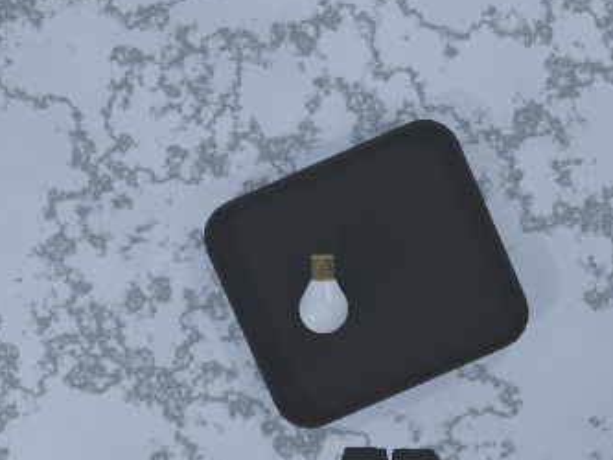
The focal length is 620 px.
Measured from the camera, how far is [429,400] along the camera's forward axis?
0.328 meters

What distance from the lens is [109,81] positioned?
1.079ft

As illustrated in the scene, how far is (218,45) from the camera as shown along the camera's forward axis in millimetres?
324

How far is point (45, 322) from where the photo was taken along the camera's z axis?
0.339 m

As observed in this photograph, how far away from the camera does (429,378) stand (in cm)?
31.7

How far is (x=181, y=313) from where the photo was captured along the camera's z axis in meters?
0.334

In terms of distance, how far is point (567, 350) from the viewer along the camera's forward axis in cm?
32.2

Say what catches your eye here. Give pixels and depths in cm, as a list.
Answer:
- bulb (323, 299): 30.3 cm
- tray (387, 267): 32.2 cm

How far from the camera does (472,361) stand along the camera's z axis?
1.035 ft
